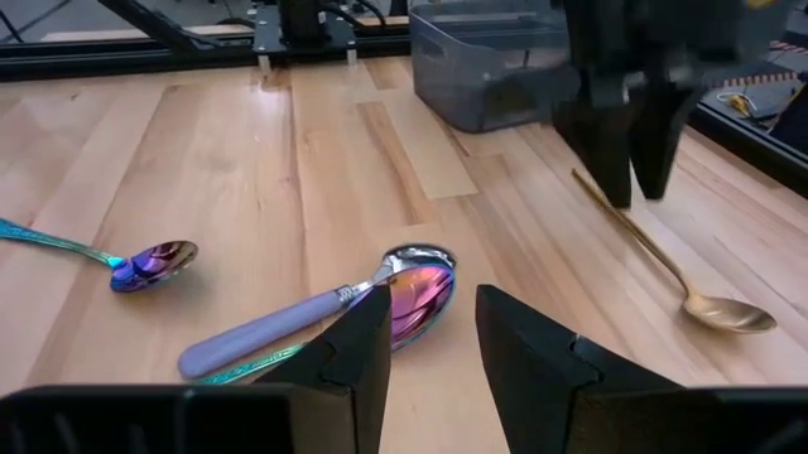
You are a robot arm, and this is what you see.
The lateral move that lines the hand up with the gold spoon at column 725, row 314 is 6.9 in right.
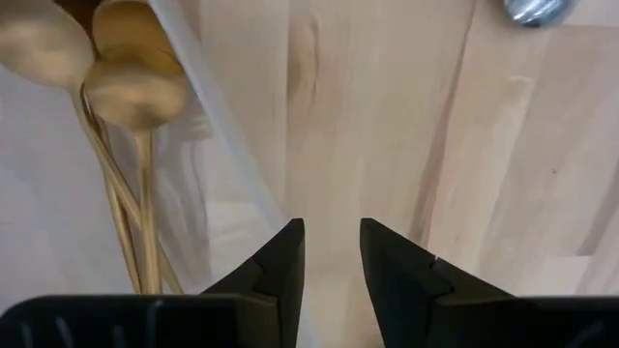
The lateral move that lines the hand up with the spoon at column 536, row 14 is 4.1 in right.
